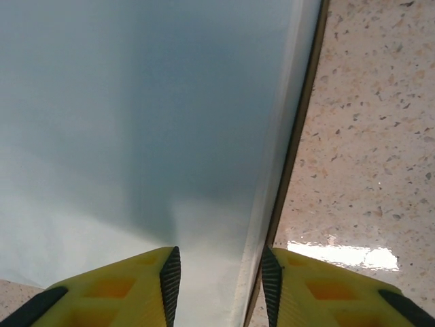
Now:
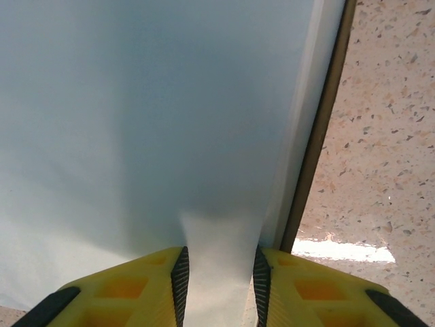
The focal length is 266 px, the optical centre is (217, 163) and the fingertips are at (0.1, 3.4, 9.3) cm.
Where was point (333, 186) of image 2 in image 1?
[325, 171]
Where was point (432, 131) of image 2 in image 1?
[418, 118]
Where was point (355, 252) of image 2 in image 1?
[347, 237]
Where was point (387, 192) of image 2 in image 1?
[377, 177]
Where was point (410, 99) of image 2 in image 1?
[397, 87]
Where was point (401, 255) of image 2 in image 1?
[391, 240]
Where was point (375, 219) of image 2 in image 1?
[366, 203]
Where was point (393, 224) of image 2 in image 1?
[383, 209]
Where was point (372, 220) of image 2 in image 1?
[362, 205]
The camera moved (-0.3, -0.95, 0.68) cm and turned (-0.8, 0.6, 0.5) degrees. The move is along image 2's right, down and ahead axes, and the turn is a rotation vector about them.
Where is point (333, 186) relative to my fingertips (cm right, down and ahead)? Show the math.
In image 1: (325, 171)
Lens distortion: small
Without the rotation = (325, 171) rotated by (0.8, -0.6, -0.5) degrees = (322, 166)
Disparity in y = 166 - 186 = -20 px
Pixels from centre = 166 - 163 = 3 px
Depth = (focal length * move down - pixels from centre * move ahead) / disparity = (266 * (-0.95) - 3 * 0.68) / (-20) = (-252.7 - 2.04) / (-20) = -254.74 / (-20) = 12.7 cm
Right of the camera = (x - centre x) * depth / focal length = (333 - 217) * 12.7 / 266 = 5.5 cm
Down from the camera = (y - centre y) * depth / focal length = (186 - 163) * 12.7 / 266 = 1.1 cm
From the fingertips = (right, down, depth) - fingertips = (5.5, 1.1, 12.7) - (0.1, 3.4, 9.3) = (5.4, -2.3, 3.4) cm
Would closing now pinch that exact spot? no
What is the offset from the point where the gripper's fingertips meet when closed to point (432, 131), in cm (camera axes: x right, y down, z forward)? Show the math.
In image 1: (418, 118)
Lens distortion: small
Without the rotation = (418, 118) rotated by (0.8, -0.6, -0.5) degrees = (414, 113)
Disparity in x = 414 - 432 = -18 px
Pixels from centre = 414 - 217 = 197 px
Depth = (focal length * move right - pixels from centre * move ahead) / disparity = (266 * (-0.3) - 197 * 0.68) / (-18) = (-79.8 - 133.96) / (-18) = -213.76 / (-18) = 11.9 cm
Right of the camera ~ 9.8 cm
Down from the camera ~ -1.4 cm
From the fingertips = (right, down, depth) - fingertips = (9.8, -1.4, 11.9) - (0.1, 3.4, 9.3) = (9.7, -4.8, 2.6) cm
Would closing now pinch that exact spot? no
